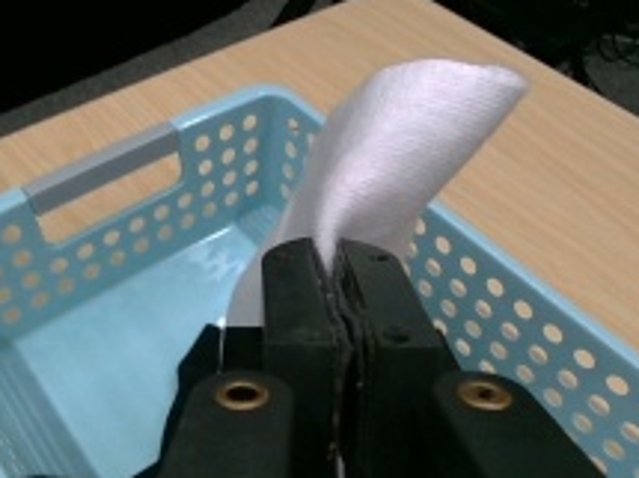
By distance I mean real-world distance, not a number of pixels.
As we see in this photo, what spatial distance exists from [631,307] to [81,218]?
323mm

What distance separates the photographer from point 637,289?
0.385 meters

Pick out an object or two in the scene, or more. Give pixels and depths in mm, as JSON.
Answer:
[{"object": "white cloth", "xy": [387, 143], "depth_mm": 119}]

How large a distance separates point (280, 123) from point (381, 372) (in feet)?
0.936

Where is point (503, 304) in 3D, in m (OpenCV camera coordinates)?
(0.078, 0.028, 0.284)

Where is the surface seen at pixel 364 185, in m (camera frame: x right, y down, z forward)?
(0.008, -0.010, 0.122)

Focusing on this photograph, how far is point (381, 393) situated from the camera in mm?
77

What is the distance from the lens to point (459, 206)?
1.372 ft

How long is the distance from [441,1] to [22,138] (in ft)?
4.217

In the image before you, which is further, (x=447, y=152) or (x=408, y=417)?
(x=447, y=152)

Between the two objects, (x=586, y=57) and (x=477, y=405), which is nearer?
(x=477, y=405)

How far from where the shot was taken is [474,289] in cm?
29.4

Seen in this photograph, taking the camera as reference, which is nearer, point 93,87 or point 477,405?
point 477,405

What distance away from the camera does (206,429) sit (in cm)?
6.4

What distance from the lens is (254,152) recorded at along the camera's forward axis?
35.9 cm

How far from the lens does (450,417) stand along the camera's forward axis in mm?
68

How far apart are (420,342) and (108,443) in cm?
25.0

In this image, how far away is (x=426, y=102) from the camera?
11.6 centimetres
